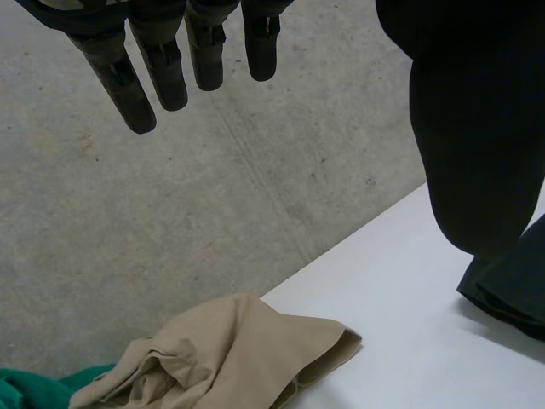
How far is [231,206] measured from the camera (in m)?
0.65

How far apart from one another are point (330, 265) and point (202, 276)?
0.791ft

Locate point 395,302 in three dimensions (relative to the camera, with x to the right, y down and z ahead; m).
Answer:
(0.141, 0.109, 0.385)

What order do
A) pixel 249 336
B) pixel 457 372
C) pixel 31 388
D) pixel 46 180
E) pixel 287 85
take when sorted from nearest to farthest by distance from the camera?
pixel 457 372, pixel 249 336, pixel 31 388, pixel 46 180, pixel 287 85

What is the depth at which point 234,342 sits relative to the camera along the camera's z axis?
412 mm

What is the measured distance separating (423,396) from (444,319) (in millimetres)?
89

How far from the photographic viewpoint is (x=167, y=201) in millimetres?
616

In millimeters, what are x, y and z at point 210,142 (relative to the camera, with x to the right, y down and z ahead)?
(-120, -124, 642)

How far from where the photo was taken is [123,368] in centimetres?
40.6

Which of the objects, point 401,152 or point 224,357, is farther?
point 401,152

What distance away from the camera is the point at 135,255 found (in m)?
0.60

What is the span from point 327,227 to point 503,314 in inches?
17.18

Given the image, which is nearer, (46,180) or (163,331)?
(163,331)

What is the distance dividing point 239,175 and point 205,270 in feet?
0.64

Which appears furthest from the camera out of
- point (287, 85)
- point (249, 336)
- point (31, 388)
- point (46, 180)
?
point (287, 85)

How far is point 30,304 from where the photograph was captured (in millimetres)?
549

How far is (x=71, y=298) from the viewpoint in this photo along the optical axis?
567mm

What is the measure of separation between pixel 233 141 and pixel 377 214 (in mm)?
353

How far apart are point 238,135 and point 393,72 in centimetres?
40.1

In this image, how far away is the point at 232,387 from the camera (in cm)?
33.9

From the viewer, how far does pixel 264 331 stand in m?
0.39

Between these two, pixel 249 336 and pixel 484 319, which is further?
pixel 249 336

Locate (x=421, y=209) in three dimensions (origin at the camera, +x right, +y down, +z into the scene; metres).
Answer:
(0.279, 0.003, 0.625)
